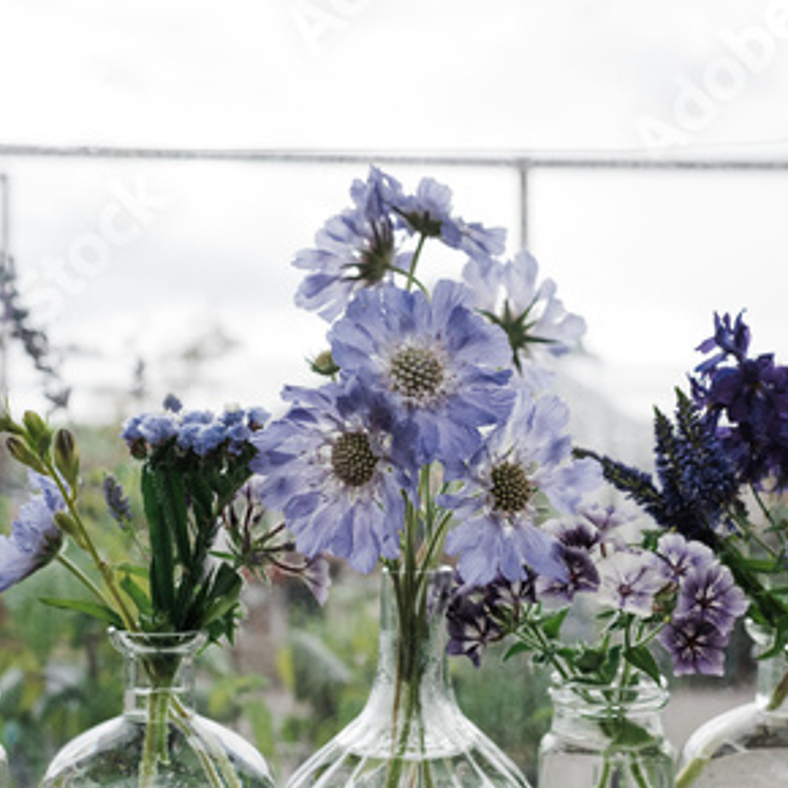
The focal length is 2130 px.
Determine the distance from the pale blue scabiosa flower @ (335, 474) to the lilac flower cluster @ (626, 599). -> 12.5 centimetres.
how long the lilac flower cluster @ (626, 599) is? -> 11.1 centimetres.
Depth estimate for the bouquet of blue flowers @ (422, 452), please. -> 75.4 centimetres.
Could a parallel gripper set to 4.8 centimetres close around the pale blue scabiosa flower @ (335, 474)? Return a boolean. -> False
